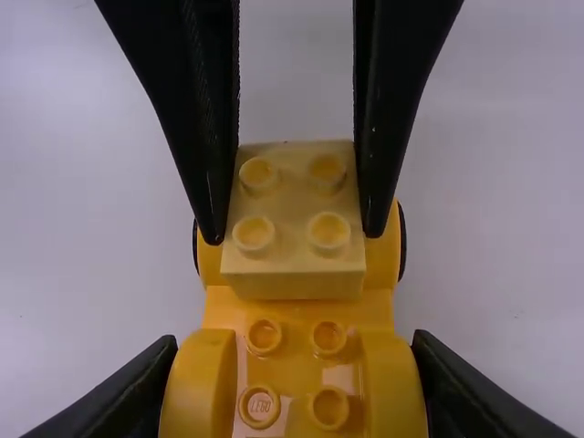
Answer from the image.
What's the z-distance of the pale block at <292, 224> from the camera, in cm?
around 8.9 centimetres
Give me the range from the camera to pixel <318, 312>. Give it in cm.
around 10.1 centimetres
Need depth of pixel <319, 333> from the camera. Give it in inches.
around 3.8 inches
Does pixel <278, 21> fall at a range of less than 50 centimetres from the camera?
yes
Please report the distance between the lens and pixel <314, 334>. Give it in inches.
around 3.8 inches
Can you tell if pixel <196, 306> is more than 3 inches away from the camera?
yes
